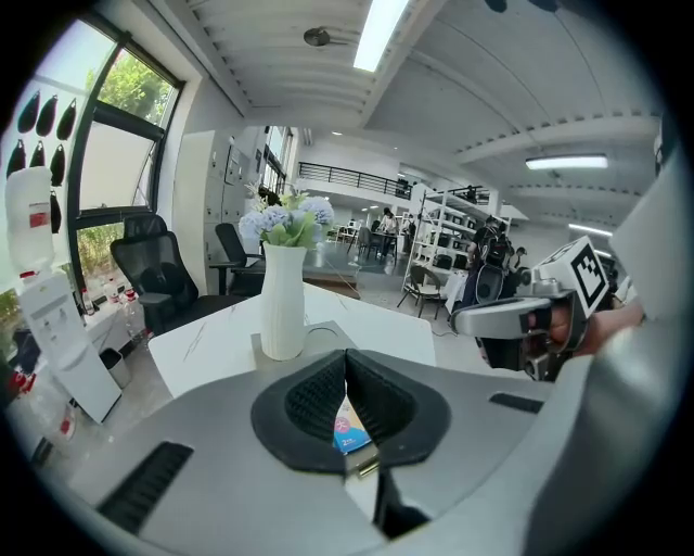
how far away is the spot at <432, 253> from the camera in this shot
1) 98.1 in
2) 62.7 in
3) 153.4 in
1)
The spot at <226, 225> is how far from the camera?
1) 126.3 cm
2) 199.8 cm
1)
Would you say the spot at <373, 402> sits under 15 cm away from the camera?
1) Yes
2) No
1)
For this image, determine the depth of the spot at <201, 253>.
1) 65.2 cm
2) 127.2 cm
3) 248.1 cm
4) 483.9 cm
2)
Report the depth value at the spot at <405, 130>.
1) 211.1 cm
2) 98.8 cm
1)
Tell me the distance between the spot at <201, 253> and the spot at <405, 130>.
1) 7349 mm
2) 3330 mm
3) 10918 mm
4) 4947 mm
2)
